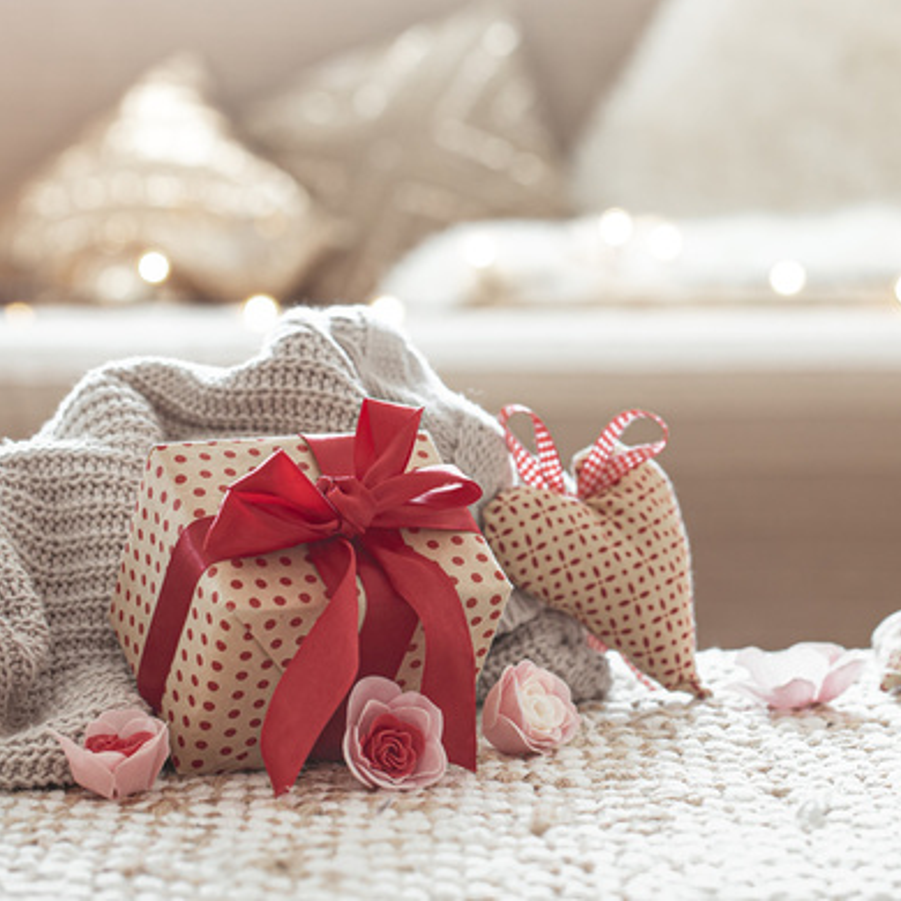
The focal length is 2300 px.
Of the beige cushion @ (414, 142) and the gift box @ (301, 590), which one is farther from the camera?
beige cushion
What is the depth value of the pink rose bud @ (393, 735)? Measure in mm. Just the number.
945
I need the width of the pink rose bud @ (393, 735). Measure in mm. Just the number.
43
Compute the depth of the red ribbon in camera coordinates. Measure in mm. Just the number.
953
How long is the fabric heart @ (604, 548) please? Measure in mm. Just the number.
162
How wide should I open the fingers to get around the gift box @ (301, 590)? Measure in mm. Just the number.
155
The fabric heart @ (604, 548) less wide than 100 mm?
yes
